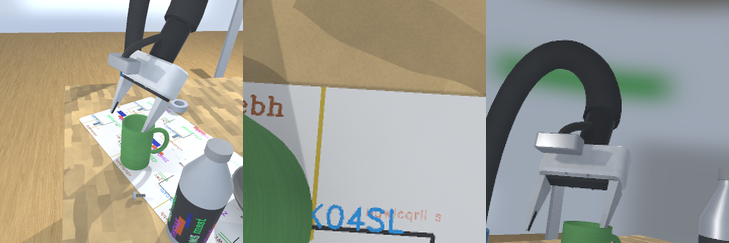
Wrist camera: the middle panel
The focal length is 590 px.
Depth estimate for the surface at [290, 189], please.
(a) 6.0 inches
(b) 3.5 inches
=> a
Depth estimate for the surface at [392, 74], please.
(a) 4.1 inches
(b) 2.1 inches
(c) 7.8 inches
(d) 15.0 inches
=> c
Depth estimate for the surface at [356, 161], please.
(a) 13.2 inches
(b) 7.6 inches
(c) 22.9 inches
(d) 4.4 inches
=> b
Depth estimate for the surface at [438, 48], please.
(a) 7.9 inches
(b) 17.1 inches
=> a
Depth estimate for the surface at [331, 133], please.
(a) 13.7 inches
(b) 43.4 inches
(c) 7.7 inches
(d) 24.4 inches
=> c
